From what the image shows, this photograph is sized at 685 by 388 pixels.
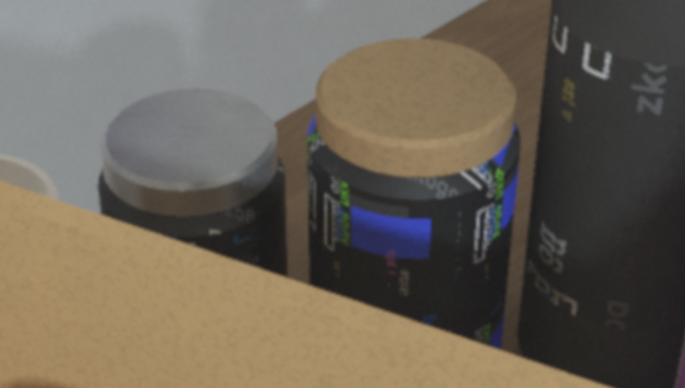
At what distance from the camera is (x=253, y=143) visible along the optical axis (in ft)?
1.648

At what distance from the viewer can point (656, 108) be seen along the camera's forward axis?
17.89 inches

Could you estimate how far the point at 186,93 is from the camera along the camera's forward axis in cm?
52.8

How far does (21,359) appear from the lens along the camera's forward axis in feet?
1.276

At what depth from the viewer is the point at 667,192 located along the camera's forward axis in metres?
0.473

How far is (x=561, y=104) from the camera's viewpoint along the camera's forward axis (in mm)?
478

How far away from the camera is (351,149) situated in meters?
0.462
